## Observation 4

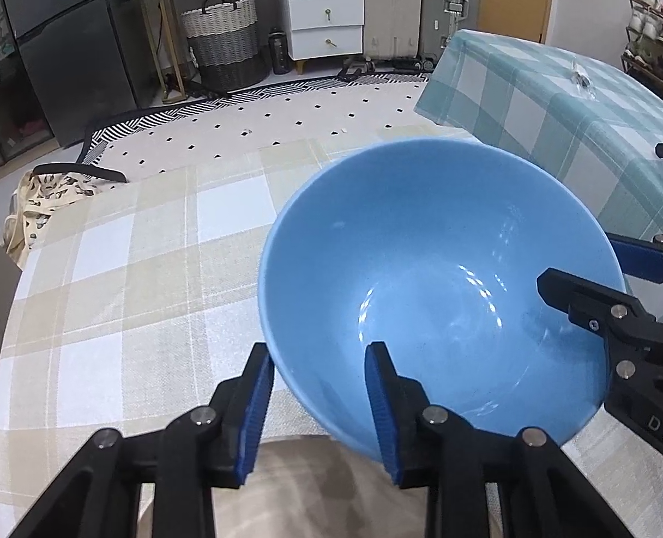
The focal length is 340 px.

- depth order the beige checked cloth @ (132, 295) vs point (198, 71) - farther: Point (198, 71)
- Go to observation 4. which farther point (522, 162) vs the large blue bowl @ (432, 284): The large blue bowl @ (432, 284)
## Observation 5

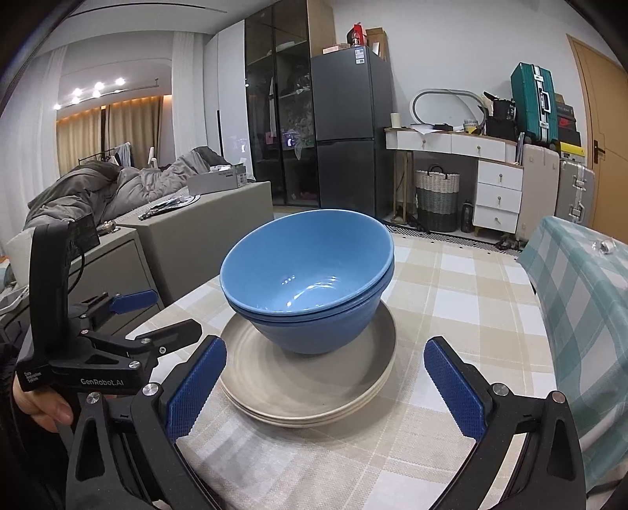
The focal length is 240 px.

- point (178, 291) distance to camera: 50.6cm
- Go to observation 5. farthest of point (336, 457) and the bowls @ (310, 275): The bowls @ (310, 275)
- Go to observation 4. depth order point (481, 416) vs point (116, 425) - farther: Point (116, 425)
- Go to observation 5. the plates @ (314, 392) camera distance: 21.1cm
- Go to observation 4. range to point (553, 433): 10.3cm
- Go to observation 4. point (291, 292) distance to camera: 14.3cm
